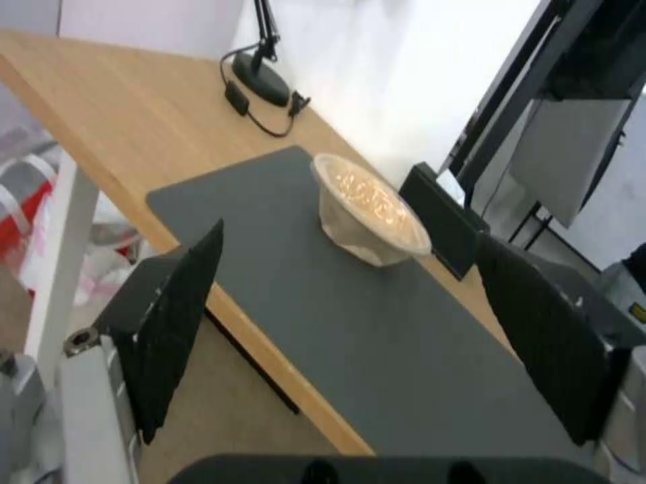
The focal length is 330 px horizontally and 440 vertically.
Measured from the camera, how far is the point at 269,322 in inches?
13.49

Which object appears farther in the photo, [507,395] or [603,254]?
[603,254]

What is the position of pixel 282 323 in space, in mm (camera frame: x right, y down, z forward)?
(-42, 66, 351)

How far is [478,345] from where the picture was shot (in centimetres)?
56.8

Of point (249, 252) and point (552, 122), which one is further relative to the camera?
point (552, 122)

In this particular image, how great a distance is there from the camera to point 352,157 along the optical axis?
0.86 m

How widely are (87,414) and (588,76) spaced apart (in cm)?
100.8

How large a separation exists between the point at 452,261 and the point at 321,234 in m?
0.35

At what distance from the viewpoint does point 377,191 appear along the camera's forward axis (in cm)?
56.0

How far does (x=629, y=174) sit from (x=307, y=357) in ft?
9.36

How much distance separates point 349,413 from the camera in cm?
32.6

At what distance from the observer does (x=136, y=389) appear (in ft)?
0.26

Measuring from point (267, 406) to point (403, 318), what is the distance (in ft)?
3.00

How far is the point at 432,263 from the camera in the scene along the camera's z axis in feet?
2.27

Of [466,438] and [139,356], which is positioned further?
[466,438]

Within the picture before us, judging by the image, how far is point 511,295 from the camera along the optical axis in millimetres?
103

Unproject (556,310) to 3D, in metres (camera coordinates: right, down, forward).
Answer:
(0.062, 0.014, 0.086)
